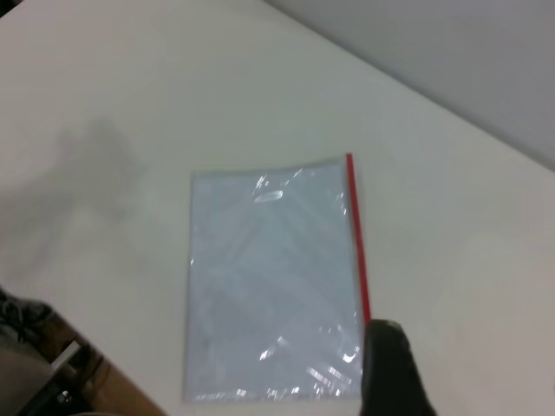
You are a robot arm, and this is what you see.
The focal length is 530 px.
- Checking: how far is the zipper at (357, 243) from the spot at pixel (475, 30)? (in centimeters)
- 29.9 cm
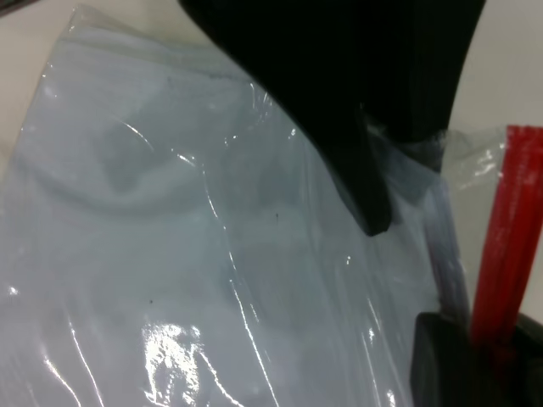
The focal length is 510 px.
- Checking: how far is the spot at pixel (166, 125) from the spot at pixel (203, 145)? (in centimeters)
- 2.0 cm
